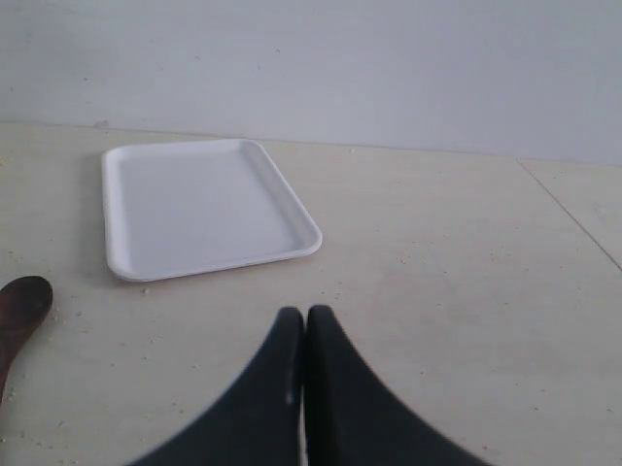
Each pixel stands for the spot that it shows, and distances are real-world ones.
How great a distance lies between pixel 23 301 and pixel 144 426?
5.45 inches

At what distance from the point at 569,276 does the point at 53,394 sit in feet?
1.48

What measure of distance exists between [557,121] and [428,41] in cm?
22.8

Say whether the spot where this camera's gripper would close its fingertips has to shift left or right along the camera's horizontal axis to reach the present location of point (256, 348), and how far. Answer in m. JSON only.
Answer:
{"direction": "left", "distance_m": 0.039}

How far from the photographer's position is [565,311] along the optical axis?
0.43 m

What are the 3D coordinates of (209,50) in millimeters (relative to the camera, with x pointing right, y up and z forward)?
(-125, 206, 609)

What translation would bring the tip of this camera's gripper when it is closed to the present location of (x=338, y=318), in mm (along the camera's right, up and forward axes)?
(25, -54, 271)

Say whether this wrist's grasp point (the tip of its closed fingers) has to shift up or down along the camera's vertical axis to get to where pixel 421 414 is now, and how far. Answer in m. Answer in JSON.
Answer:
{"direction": "down", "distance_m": 0.103}

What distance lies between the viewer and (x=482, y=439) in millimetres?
311

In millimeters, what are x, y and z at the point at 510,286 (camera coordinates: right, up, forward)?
(188, -68, 448)

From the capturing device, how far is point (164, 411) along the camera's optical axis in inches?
12.08

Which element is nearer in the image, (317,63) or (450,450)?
(450,450)

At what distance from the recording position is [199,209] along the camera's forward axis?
50.9cm

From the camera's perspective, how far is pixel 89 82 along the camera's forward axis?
0.62 m

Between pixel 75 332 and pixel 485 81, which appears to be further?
pixel 485 81

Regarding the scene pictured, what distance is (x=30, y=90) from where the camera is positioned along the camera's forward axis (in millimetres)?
626

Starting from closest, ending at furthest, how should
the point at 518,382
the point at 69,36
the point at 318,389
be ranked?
1. the point at 318,389
2. the point at 518,382
3. the point at 69,36

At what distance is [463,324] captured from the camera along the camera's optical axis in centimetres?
39.9

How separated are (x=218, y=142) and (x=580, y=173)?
20.18 inches

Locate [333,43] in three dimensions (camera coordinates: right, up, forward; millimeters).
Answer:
(32, 215, 608)

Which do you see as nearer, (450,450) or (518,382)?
(450,450)

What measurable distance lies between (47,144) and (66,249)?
234mm

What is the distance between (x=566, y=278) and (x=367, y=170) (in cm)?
26.6

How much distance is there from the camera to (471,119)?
2.212ft

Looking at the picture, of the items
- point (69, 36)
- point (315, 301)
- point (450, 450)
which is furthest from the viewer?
point (69, 36)

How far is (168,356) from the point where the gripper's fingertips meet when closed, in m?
0.25

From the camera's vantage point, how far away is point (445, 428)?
1.035 feet
